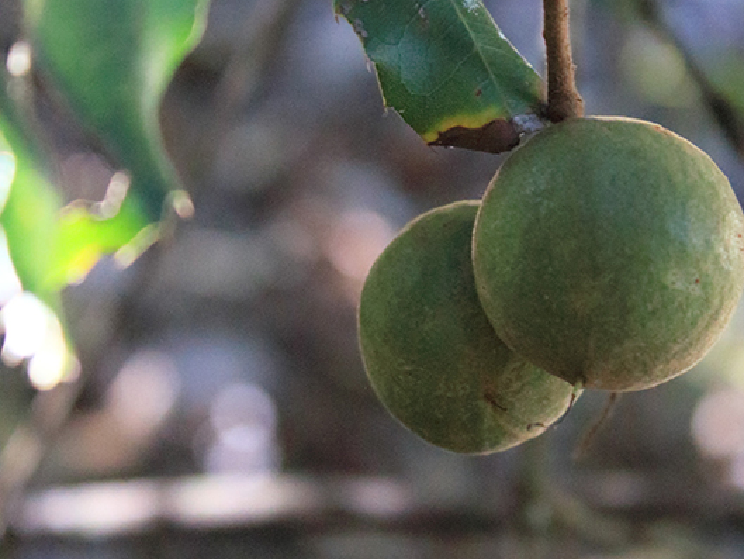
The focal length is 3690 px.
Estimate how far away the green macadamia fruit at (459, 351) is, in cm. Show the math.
Endpoints: (407, 224), (519, 445)
Real span ~ 3.0 cm
Apparent span = sqrt((519 - 407)**2 + (445 - 224)**2) = 248 px
Distance = focal length * real span / apparent span = 3690 * 3.0 / 248 = 44.6 cm
